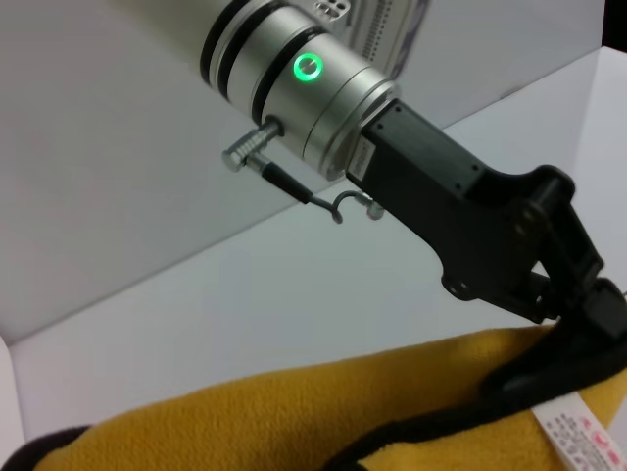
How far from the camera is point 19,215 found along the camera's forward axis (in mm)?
679

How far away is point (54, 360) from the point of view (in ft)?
2.29

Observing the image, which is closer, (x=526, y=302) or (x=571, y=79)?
(x=526, y=302)

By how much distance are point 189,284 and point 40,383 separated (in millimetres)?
196

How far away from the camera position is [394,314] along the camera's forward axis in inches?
25.02

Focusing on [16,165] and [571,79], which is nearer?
[16,165]

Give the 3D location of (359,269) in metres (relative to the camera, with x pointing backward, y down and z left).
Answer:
(-0.696, 0.038, -0.046)

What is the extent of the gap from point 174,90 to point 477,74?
16.30 inches

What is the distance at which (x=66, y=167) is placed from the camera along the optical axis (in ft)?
2.20

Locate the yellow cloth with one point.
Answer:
(294, 411)

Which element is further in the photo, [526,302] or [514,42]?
[514,42]

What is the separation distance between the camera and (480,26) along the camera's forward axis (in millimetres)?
782

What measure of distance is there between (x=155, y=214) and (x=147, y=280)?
9.0 cm

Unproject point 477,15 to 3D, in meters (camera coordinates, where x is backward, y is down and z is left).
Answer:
(-0.771, -0.285, -0.203)

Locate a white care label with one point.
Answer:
[577, 438]

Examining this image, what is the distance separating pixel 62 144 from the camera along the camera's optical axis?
65.4cm

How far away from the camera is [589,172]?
0.71 metres

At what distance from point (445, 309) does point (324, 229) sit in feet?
0.66

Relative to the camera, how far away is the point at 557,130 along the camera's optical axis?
78.9cm
